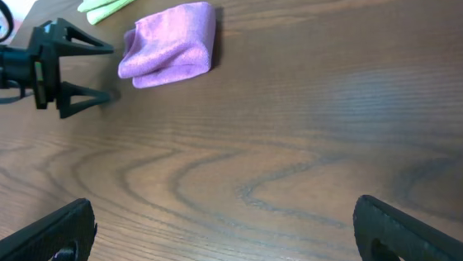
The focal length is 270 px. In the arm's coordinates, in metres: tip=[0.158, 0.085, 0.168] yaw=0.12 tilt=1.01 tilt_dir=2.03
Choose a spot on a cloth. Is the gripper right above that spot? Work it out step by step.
Cloth: pixel (170, 39)
Spot straight below the gripper: (314, 245)
Error right in the picture ~ -0.150 m
Error up in the picture ~ 0.272 m
Picture right, in the arm's axes = (cos(yaw), sin(yaw)) = (cos(0.12), sin(0.12)) = (0.993, 0.120)
Picture up, in the arm's axes = (-sin(yaw), cos(yaw)) = (-0.120, 0.993)
Move = error right * picture right + error up * picture up = -0.150 * (0.993, 0.120) + 0.272 * (-0.120, 0.993) = (-0.182, 0.252) m
Goal = tip + move = (0.158, 0.085) + (-0.182, 0.252) = (-0.024, 0.337) m
Length of the move = sqrt((-0.182)**2 + 0.252**2) = 0.311 m
Lined up (within 0.02 m)? 0.311 >= 0.02, so no
